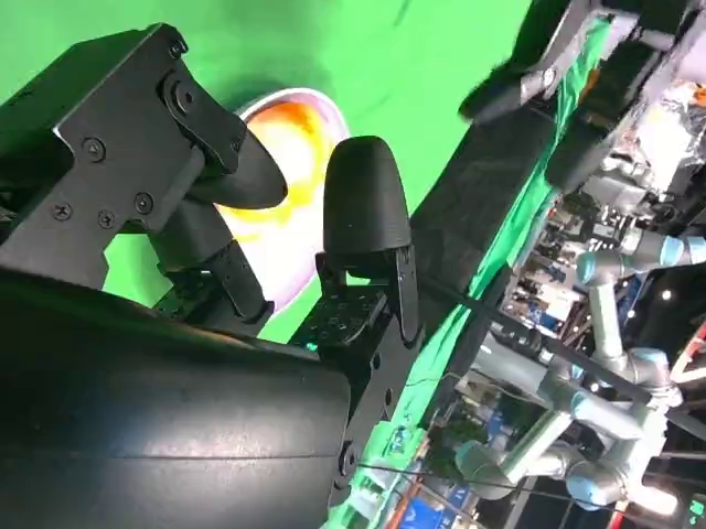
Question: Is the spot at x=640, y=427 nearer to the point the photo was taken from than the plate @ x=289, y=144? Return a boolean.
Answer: false

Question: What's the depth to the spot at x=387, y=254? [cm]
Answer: ~12.1 centimeters

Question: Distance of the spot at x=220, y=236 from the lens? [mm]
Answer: ~135 millimeters

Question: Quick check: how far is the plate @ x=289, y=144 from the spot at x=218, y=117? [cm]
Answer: ~19.3 centimeters

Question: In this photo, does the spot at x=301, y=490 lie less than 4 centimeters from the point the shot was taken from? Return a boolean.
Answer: false

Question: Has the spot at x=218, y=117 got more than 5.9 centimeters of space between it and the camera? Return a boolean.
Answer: true

